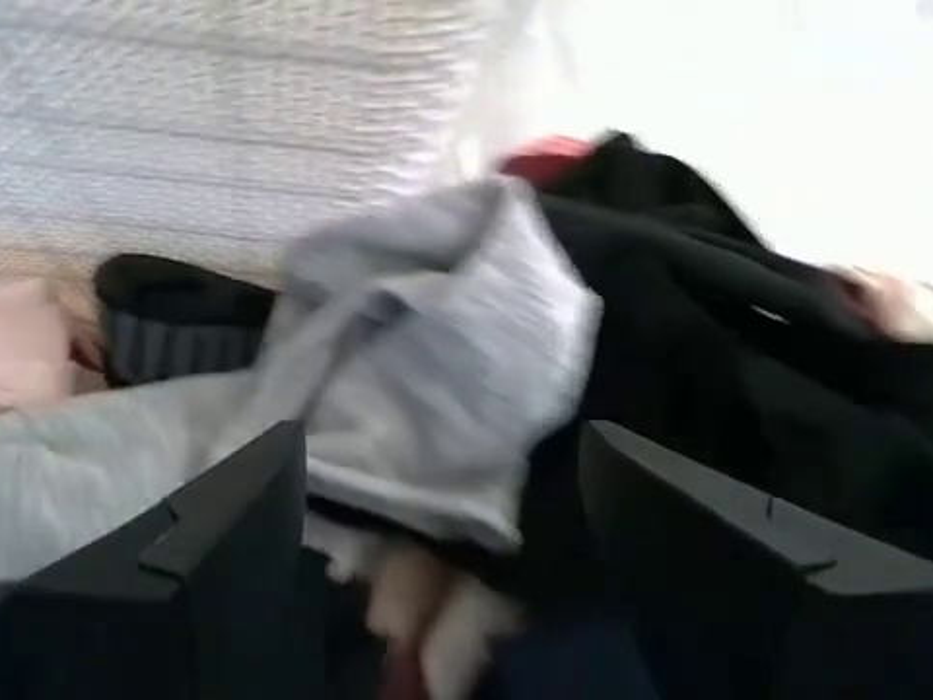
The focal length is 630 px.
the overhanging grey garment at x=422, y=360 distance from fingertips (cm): 5.9
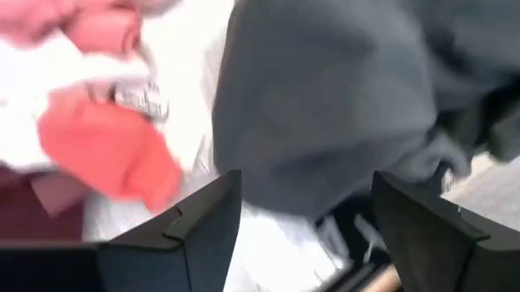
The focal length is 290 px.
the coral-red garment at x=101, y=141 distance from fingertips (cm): 21.1
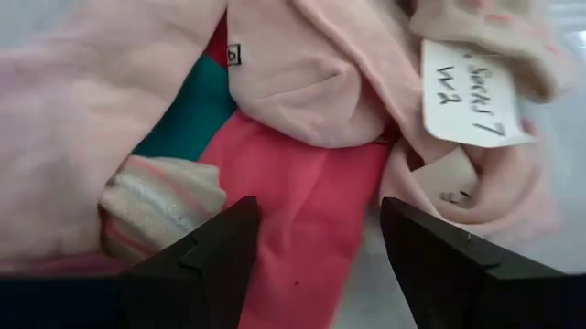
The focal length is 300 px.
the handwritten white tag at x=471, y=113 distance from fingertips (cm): 6.4
